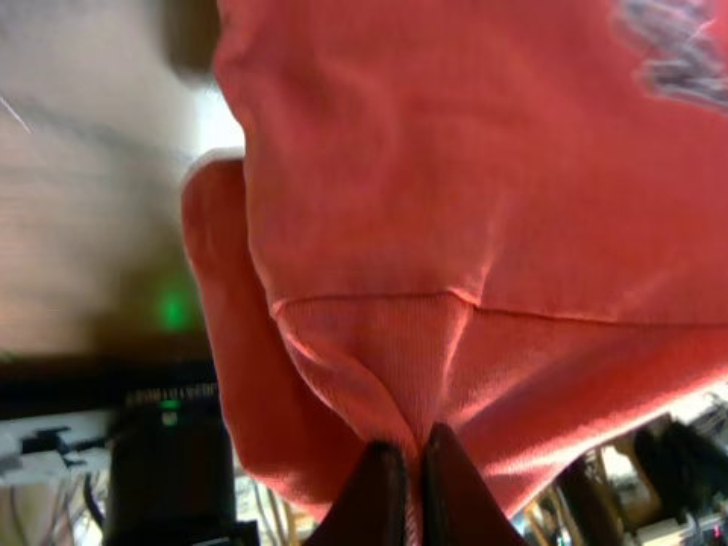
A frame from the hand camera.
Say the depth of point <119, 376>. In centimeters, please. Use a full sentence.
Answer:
The z-distance from the camera to point <119, 376> is 28.1 centimeters.
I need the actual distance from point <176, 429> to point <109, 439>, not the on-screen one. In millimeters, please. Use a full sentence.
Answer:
Point <176, 429> and point <109, 439> sit about 35 millimeters from each other.
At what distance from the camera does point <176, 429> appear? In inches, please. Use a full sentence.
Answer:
Point <176, 429> lies at roughly 10.9 inches from the camera.
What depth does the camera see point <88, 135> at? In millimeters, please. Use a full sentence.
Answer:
The camera is separated from point <88, 135> by 188 millimeters.
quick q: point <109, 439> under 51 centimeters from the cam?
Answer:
yes
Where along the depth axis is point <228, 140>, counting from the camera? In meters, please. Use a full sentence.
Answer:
Point <228, 140> is at a depth of 0.200 meters.
